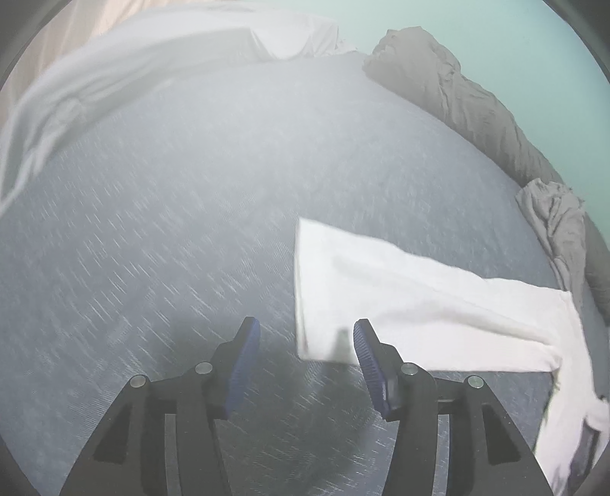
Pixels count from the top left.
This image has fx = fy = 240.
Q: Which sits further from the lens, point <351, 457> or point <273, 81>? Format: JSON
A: {"value": "point <273, 81>"}
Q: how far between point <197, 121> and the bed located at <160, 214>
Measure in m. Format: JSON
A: {"value_m": 0.147}
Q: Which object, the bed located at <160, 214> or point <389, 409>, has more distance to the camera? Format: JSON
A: {"value": "bed located at <160, 214>"}
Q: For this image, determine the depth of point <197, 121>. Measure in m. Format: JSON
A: {"value_m": 0.226}
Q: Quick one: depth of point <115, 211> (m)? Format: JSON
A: {"value_m": 0.149}
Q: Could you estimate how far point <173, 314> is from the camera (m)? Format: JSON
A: {"value_m": 0.131}
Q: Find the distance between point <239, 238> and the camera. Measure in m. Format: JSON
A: {"value_m": 0.171}
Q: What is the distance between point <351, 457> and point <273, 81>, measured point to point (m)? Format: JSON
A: {"value_m": 0.518}
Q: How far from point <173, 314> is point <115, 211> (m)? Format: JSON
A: {"value_m": 0.109}
